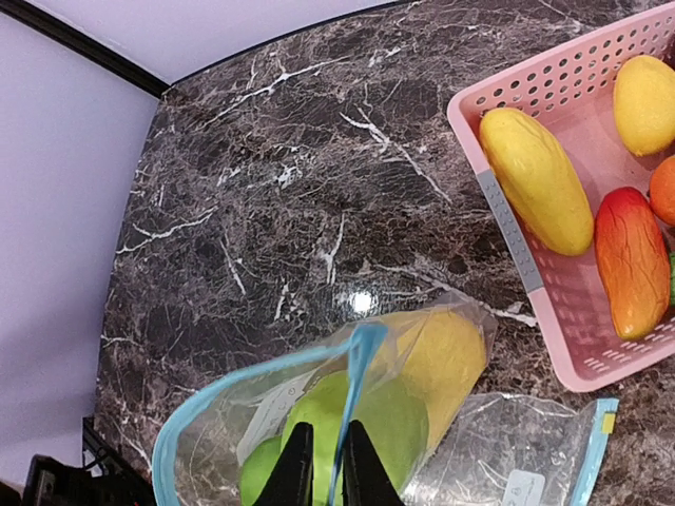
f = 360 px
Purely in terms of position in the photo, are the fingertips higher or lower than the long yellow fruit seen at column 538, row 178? Lower.
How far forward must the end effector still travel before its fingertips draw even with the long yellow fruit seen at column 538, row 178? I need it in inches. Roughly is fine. 6 inches.
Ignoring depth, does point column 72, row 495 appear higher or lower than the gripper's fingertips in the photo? Lower.
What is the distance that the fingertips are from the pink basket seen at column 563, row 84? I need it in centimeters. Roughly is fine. 29 centimeters.
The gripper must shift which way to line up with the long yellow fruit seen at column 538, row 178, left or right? Right.
